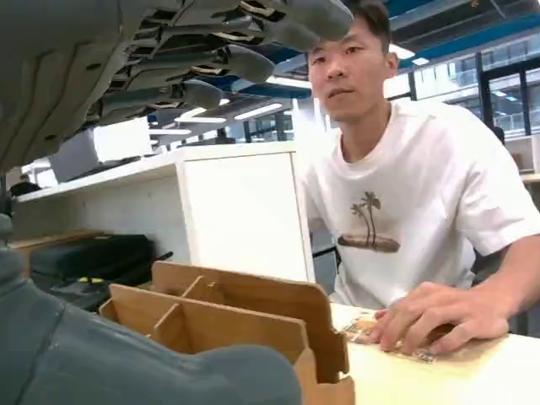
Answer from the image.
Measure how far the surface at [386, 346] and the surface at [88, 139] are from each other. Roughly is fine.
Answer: Roughly 51 centimetres in a straight line.
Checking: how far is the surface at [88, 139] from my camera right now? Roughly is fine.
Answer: Around 57 centimetres.
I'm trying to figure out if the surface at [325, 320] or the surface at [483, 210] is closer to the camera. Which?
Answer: The surface at [325, 320], by the look of it.
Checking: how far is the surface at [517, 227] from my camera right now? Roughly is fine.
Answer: Close to 54 centimetres.
